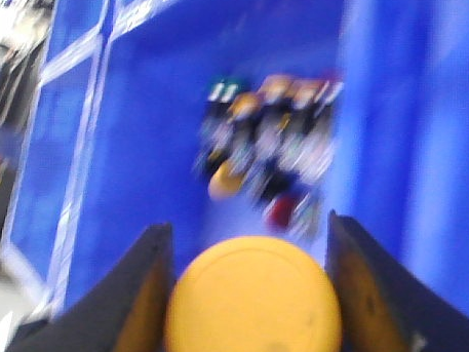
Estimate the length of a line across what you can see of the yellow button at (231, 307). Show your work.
Actual span ≈ 3.3 cm
Opposite edges: (168, 307), (338, 307)
Span in the image = 338 - 168 = 170 px
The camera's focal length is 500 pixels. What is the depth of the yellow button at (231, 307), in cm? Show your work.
Depth = focal length * actual span / span in the image = 500 * 3.3 / 170 = 9.7 cm
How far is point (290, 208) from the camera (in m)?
0.446
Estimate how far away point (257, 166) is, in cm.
49.0
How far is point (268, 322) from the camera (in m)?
0.095
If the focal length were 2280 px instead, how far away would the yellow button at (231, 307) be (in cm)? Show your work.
Depth = focal length * actual span / span in the image = 2280 * 3.3 / 170 = 44.3 cm
